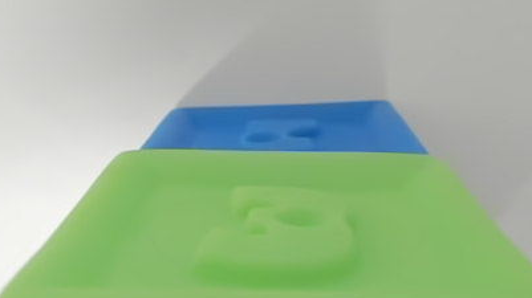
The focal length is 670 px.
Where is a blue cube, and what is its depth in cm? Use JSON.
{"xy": [369, 125], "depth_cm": 15.3}
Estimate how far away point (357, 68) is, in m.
0.162
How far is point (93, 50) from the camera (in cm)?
16.1
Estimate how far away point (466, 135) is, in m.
0.167
